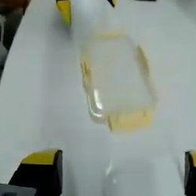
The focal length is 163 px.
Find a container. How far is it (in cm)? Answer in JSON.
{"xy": [114, 81], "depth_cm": 26.6}
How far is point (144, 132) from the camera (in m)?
0.222
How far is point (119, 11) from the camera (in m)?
0.400
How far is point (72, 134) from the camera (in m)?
0.207
